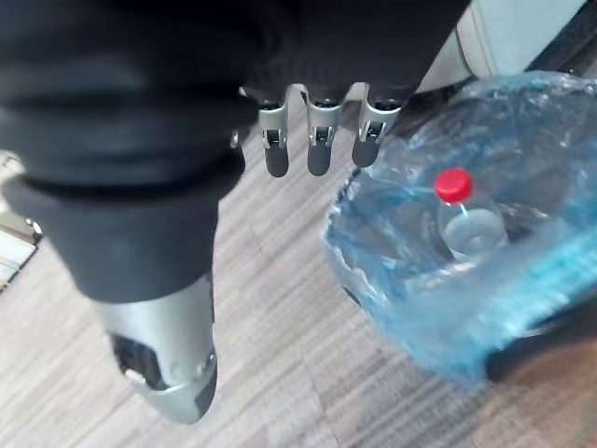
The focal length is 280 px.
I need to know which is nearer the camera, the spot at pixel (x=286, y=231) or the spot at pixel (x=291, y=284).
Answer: the spot at pixel (x=291, y=284)
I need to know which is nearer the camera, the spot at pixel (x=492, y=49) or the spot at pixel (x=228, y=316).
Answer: the spot at pixel (x=492, y=49)
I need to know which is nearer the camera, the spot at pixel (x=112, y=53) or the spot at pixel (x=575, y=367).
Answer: the spot at pixel (x=112, y=53)
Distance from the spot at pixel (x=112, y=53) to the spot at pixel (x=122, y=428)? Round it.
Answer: roughly 93 cm
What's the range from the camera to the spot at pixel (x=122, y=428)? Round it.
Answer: roughly 71 cm
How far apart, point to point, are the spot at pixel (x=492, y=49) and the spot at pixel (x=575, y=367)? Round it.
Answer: roughly 37 cm
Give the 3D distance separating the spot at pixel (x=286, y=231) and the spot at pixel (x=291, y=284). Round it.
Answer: roughly 17 cm
